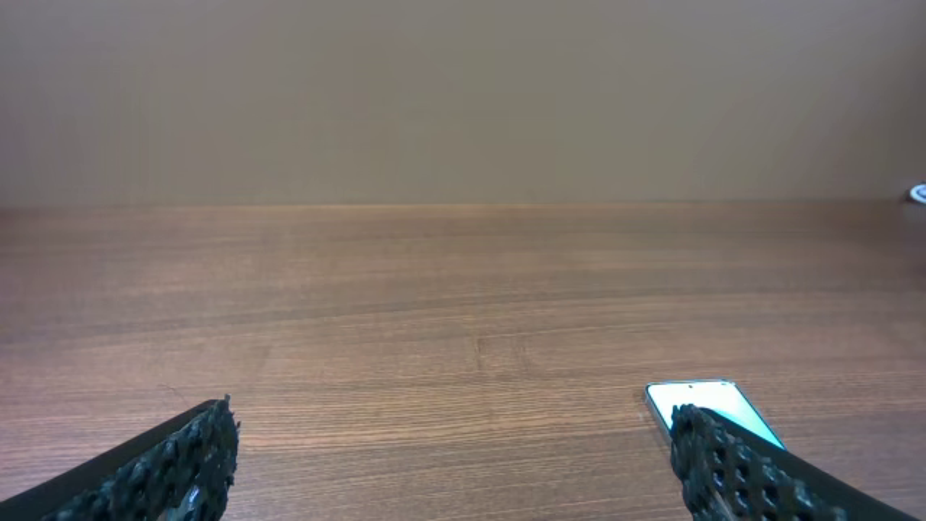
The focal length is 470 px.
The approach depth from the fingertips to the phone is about one hundred eighty-six millimetres.
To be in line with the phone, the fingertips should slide one hundred eighty millimetres right.
